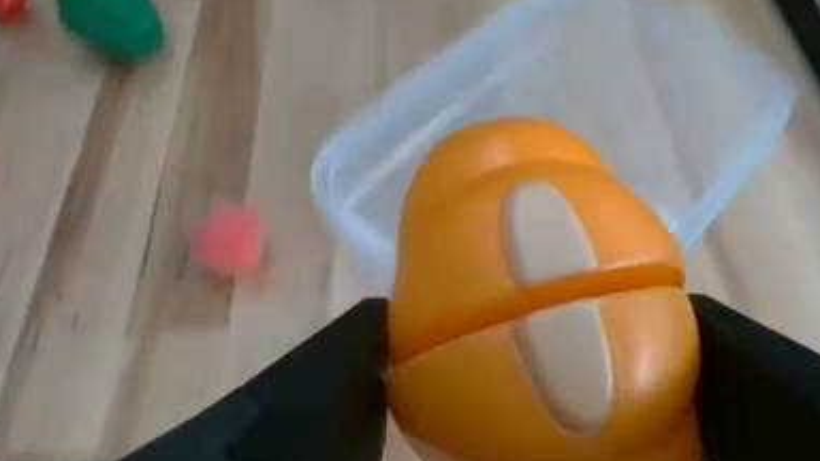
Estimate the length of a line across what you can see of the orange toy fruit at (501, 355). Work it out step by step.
Real size ≈ 3.9 cm
Edge pixels: (391, 355), (697, 355)
Size in the image = 697 − 391 = 306 px
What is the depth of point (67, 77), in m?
0.382
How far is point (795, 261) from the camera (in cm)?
33.0
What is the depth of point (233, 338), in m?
0.295
